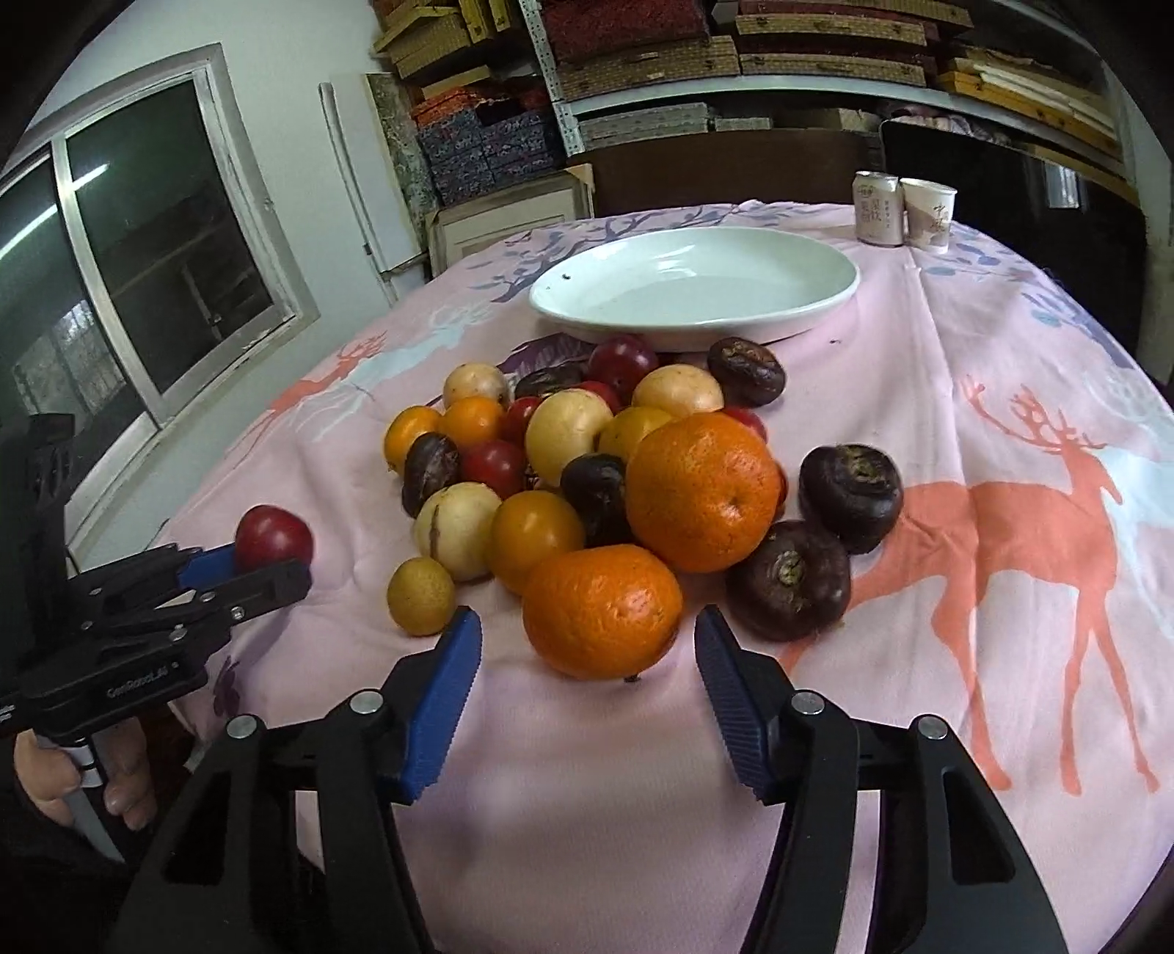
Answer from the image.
The orange near (601, 614) width in cm? Just the number.
4.5
How far into the scene is the white oval plate, counting from the camera in cm? Just the number.
34.5
How far does the orange near (601, 614) lie from the point of view of this shot in cm? Just the number.
11.4
